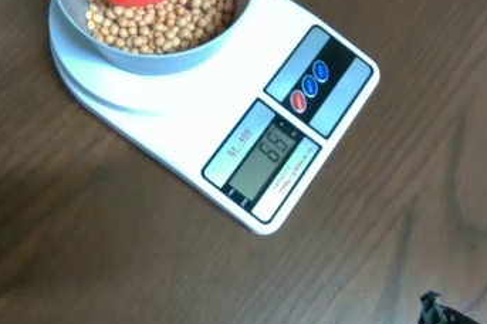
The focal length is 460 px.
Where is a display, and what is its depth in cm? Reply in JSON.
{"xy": [270, 154], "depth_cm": 30.8}
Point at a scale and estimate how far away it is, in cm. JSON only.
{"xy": [242, 120], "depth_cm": 30.9}
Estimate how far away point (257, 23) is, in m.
0.328
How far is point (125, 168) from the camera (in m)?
0.318
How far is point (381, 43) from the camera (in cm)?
35.7
